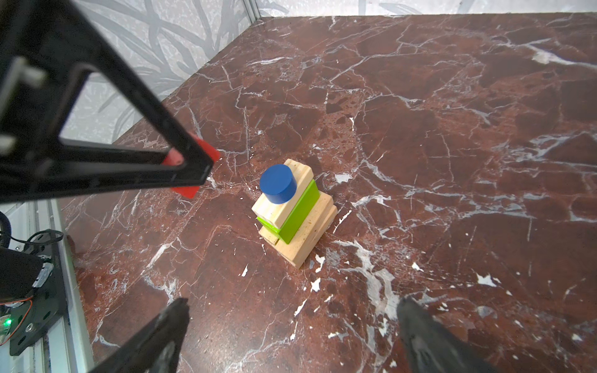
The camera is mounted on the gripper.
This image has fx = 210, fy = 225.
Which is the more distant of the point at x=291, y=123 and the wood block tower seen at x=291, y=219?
The point at x=291, y=123
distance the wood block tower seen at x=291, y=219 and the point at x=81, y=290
Approx. 339 millimetres
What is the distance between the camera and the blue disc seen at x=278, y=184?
Approx. 177 millimetres
